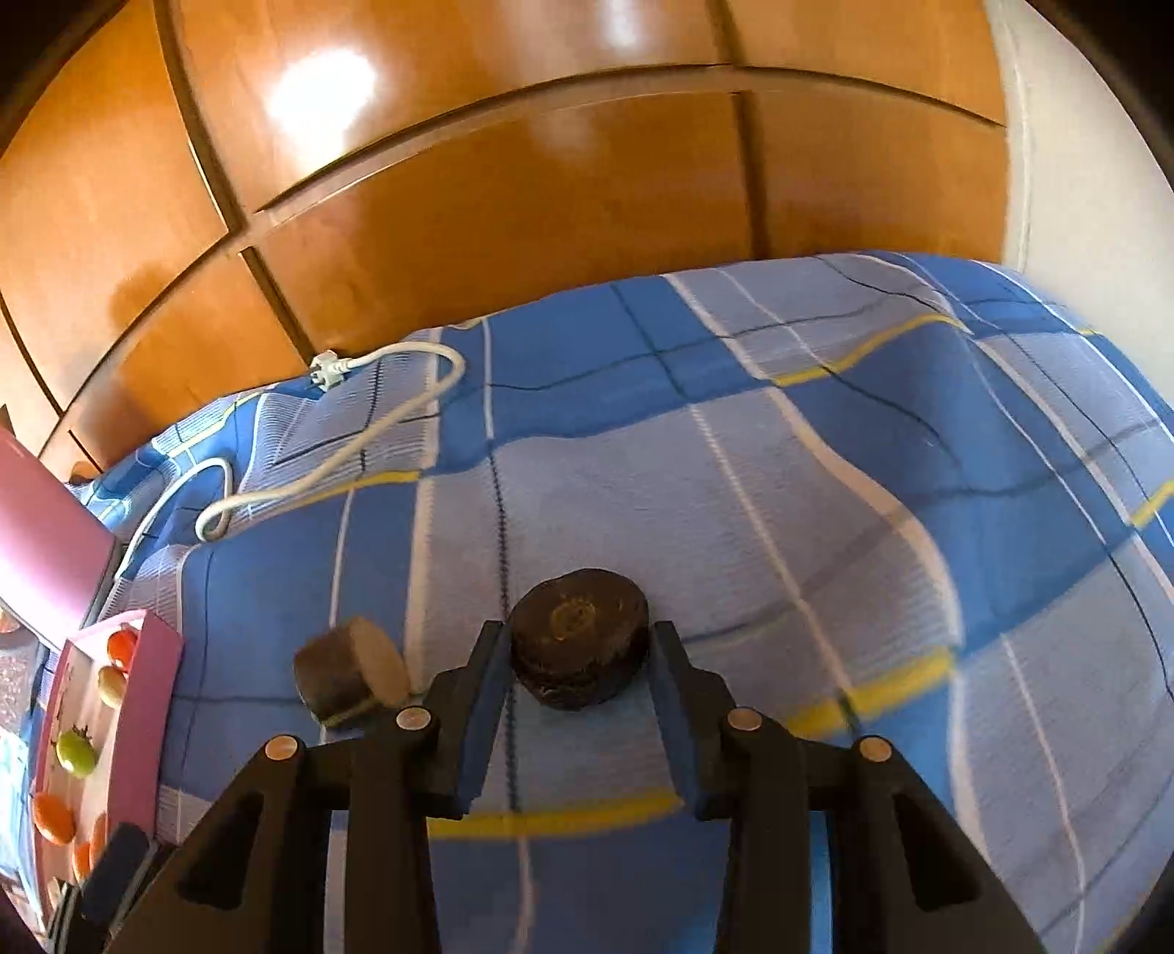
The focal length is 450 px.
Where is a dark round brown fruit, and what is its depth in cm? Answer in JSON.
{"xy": [580, 627], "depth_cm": 11.4}
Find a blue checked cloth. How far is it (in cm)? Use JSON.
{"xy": [890, 485], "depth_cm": 14.1}
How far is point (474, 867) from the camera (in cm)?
9.4
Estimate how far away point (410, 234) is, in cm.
26.5
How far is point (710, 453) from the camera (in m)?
0.173
